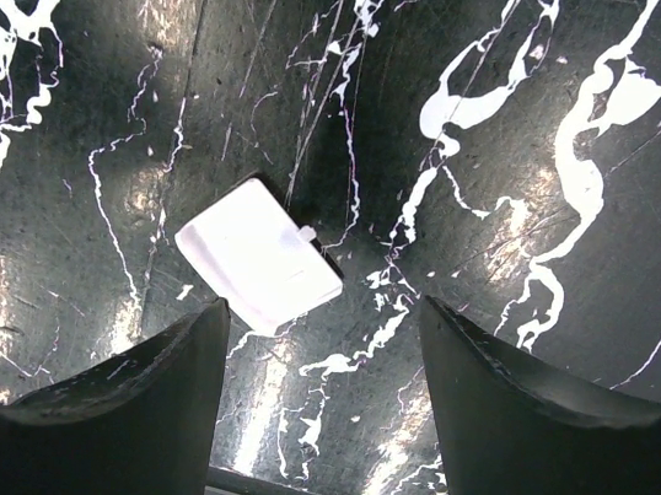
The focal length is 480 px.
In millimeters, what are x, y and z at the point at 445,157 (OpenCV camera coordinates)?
(35, -27, 145)

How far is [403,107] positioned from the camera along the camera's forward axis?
5.47 inches

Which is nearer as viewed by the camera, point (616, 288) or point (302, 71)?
point (302, 71)

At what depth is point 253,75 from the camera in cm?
13.8

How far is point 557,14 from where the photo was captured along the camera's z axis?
125 millimetres

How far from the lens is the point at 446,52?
0.131m

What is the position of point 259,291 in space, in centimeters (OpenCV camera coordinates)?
(-2.5, 1.6, 17.1)

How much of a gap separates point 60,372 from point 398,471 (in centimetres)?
15.0

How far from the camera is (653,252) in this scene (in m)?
0.155

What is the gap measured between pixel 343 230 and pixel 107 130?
0.080 metres

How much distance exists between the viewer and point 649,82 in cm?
13.2

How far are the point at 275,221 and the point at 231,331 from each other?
1.97 inches

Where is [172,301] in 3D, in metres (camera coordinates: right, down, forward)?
(-0.058, 0.020, 0.176)

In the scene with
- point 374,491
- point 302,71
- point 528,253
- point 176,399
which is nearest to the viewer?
point 176,399

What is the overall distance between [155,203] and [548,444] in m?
0.135

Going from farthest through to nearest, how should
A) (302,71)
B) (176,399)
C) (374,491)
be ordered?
1. (374,491)
2. (302,71)
3. (176,399)

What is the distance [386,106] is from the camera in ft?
0.456

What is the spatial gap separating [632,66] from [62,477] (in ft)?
0.512

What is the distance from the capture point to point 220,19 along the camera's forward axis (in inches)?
5.16

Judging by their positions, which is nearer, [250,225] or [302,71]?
[302,71]

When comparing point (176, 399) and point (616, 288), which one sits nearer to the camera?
point (176, 399)

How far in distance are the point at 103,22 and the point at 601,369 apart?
0.202m

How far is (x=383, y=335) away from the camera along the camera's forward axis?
17.7 centimetres
